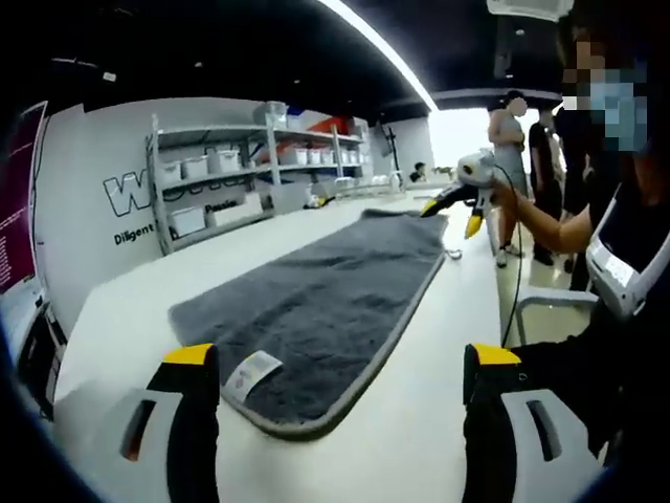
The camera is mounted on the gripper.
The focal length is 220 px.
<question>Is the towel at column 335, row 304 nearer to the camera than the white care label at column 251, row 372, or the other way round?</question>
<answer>white care label</answer>
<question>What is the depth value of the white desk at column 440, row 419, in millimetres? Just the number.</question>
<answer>104</answer>
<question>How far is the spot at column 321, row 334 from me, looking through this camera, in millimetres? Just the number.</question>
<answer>214</answer>
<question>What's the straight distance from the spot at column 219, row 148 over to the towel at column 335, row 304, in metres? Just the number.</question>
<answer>3.186</answer>
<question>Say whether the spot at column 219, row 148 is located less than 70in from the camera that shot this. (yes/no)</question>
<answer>no</answer>
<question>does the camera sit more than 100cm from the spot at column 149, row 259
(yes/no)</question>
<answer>yes</answer>
